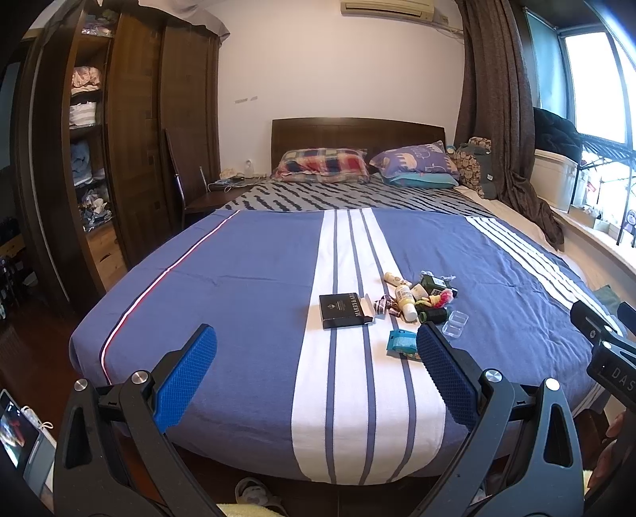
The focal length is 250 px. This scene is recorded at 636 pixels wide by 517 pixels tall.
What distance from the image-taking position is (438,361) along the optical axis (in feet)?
0.281

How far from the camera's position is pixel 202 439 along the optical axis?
0.843ft

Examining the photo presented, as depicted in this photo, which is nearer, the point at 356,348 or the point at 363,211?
the point at 356,348

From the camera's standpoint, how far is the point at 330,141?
1851mm

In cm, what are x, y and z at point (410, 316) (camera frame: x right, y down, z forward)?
(16.0, 10.5, 39.8)

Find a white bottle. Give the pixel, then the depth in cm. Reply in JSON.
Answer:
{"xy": [406, 303], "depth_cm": 41.8}

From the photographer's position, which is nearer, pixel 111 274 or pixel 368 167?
pixel 111 274

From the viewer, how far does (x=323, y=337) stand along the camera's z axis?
380mm

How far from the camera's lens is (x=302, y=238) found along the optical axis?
0.763 m

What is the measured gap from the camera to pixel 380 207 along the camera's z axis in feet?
3.523

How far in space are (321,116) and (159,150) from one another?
130.8 cm

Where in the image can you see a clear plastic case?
(455, 323)

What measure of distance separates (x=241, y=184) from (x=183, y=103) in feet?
2.782

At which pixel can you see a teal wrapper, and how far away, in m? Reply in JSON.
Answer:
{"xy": [402, 344], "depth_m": 0.322}

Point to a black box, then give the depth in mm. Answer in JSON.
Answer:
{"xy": [345, 311], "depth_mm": 411}

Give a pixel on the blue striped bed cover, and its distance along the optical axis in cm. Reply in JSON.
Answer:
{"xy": [247, 286], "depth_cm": 51.6}

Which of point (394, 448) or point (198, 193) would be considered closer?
point (394, 448)

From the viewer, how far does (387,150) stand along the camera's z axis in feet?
5.554

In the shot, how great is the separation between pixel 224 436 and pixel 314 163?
64.12 inches

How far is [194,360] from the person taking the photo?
0.279ft

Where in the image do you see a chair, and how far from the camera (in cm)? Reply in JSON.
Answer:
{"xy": [182, 186], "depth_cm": 146.6}

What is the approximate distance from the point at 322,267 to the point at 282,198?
0.796 m

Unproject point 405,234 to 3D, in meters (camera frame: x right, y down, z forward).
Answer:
(0.283, -0.071, 0.769)
